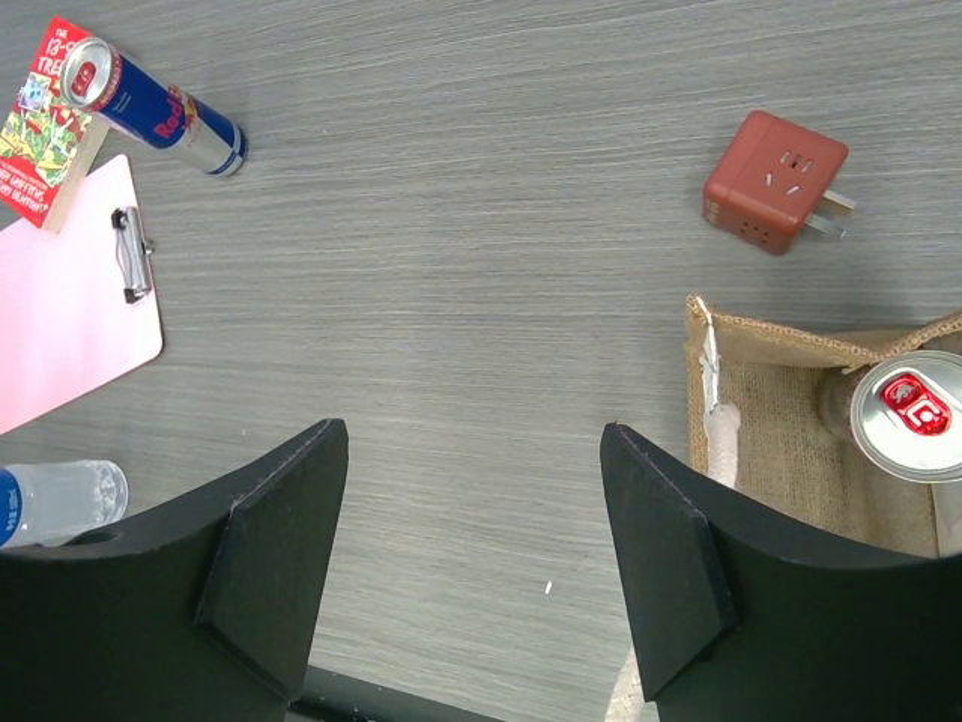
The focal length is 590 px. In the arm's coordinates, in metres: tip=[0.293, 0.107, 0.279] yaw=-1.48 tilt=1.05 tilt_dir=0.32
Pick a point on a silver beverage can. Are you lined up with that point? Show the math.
Silver beverage can: at (907, 402)
Spot straight below the gripper: (620, 436)
Offset right in the picture ≈ 0.128 m
Offset up in the picture ≈ 0.013 m
Picture right, in the arm's axes = (cos(yaw), sin(yaw)) = (cos(-1.48), sin(-1.48)) = (0.091, -0.996)
Picture up, in the arm's axes = (-sin(yaw), cos(yaw)) = (0.996, 0.091)
Move = offset right × picture right + offset up × picture up = 0.128 × (0.091, -0.996) + 0.013 × (0.996, 0.091) = (0.025, -0.126) m
New position = tip + move = (0.293, 0.107) + (0.025, -0.126) = (0.318, -0.019) m
Length of the move = √(0.025² + (-0.126)²) = 0.128 m
Lined up (within 0.02 m)? 0.128 ≥ 0.02, so no
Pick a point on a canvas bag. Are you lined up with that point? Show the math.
Canvas bag: at (797, 470)
Spot straight below the gripper: (620, 436)
Offset right in the picture ≈ 0.105 m
Offset up in the picture ≈ -0.019 m
Picture right, in the arm's axes = (cos(yaw), sin(yaw)) = (cos(-1.48), sin(-1.48)) = (0.091, -0.996)
Picture up, in the arm's axes = (-sin(yaw), cos(yaw)) = (0.996, 0.091)
Move = offset right × picture right + offset up × picture up = 0.105 × (0.091, -0.996) + (-0.019) × (0.996, 0.091) = (-0.009, -0.106) m
New position = tip + move = (0.293, 0.107) + (-0.009, -0.106) = (0.284, 0.001) m
Length of the move = √((-0.009)² + (-0.106)²) = 0.106 m
Lined up (within 0.02 m)? 0.106 ≥ 0.02, so no
